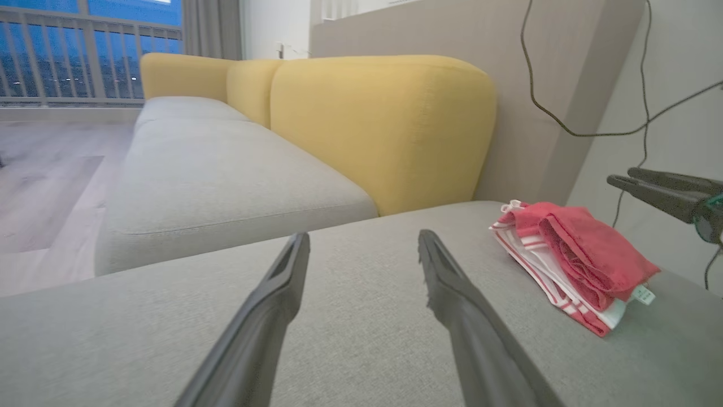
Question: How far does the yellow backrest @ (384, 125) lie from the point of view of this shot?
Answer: 71 centimeters

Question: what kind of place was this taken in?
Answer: It looks like a living room with a large window.

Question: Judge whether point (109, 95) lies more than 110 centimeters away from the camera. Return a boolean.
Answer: true

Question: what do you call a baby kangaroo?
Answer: A joey

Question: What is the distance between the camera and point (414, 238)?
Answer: 42 centimeters

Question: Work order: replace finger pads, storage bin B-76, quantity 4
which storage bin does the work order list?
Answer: The work order lists storage bin B-76.

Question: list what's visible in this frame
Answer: A grey and yellow sofa, folded red and white fabric, dark cables, a second gripper at the right edge, a curtain and a window with a railing outside.

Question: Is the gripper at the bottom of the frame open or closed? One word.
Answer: Open

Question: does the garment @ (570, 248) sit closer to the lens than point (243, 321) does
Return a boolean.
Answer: false

